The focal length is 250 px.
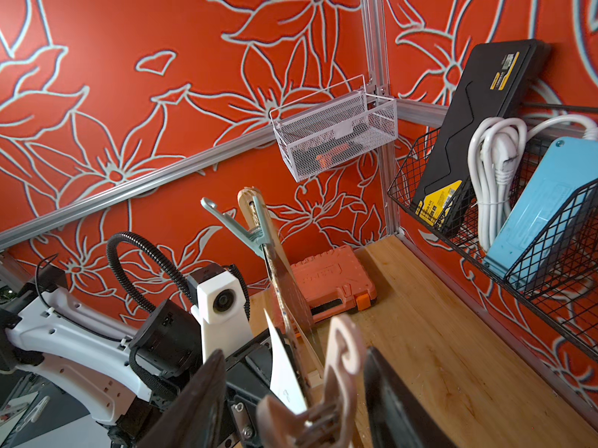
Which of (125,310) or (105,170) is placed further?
(125,310)

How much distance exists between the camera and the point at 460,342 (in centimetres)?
53.4

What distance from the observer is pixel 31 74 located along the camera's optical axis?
0.47 m

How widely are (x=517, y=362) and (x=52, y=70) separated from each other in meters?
1.03

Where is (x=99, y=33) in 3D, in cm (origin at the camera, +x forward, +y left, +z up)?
(47.0, 38.4, 34.3)

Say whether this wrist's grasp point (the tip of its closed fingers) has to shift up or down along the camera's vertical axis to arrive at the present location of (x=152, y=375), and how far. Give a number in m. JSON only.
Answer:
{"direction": "down", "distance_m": 0.122}

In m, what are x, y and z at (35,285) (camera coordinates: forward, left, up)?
(0.331, 0.352, -0.077)

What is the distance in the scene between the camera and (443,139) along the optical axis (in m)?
0.39

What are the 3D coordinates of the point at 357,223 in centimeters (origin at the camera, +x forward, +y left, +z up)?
(85.1, -19.8, 0.2)

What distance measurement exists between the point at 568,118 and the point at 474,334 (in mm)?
429

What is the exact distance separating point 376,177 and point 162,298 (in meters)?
0.76

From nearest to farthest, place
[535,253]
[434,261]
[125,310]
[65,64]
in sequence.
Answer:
[535,253], [65,64], [434,261], [125,310]

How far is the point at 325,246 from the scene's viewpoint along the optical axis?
0.86m

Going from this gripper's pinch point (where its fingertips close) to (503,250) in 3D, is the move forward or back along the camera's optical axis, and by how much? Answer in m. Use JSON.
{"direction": "forward", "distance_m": 0.208}

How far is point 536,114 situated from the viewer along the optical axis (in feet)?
1.06

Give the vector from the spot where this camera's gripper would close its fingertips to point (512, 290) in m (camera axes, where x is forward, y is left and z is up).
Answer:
(0.181, -0.232, -0.018)

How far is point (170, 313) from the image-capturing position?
0.30m

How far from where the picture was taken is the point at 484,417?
435mm

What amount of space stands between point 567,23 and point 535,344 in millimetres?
494

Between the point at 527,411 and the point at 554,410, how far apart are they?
0.04m

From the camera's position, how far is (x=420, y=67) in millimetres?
504

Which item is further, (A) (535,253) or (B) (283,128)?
(B) (283,128)

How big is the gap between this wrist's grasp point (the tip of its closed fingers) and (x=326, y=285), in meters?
0.59

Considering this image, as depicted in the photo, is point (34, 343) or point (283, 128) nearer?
point (34, 343)

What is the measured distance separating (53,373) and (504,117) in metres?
0.71

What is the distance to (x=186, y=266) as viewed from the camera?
29.81 inches

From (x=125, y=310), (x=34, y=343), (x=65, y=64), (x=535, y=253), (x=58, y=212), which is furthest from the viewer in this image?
(x=125, y=310)
